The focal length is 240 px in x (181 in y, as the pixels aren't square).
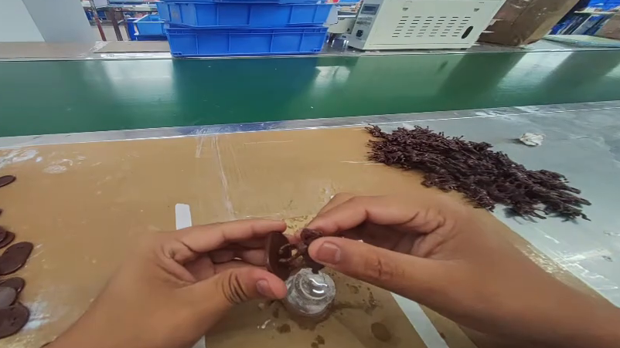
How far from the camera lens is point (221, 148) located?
345 mm

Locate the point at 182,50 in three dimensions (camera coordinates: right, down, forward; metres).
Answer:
(-0.431, -0.574, 0.692)

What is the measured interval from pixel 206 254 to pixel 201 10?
2.833 feet

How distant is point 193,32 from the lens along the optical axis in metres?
0.654

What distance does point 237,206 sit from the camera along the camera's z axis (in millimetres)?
274

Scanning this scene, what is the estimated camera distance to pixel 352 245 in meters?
0.139

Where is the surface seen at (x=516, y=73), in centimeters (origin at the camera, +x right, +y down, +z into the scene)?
(122.9, -85.0, 185.1)

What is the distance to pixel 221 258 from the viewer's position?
0.171 metres

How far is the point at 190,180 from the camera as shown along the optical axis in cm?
28.4

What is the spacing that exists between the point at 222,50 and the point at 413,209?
3.047 feet

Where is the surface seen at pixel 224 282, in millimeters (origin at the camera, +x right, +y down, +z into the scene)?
(-47, 78, 136)

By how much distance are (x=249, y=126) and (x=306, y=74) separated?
770 mm

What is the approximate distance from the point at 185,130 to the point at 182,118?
2.497 feet

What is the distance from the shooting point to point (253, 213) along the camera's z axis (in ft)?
0.896

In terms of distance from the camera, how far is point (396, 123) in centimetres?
52.1

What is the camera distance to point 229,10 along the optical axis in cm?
62.7
